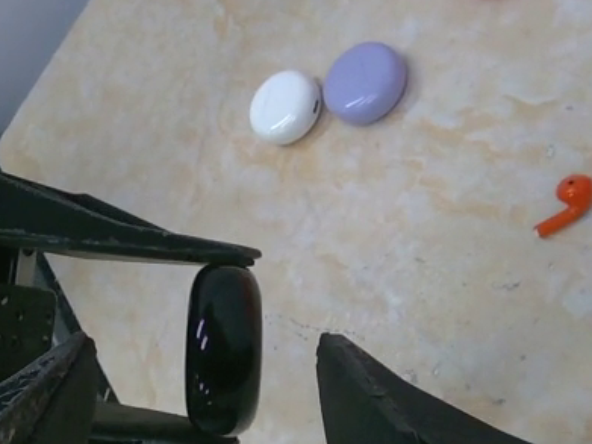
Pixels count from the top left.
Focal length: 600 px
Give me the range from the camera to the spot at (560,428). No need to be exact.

approximately 26 cm

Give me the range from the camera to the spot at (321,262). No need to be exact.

approximately 35 cm

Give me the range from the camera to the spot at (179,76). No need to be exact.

approximately 48 cm

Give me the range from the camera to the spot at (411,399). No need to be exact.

approximately 10 cm

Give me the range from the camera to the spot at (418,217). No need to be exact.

approximately 33 cm

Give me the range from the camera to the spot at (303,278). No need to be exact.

approximately 36 cm

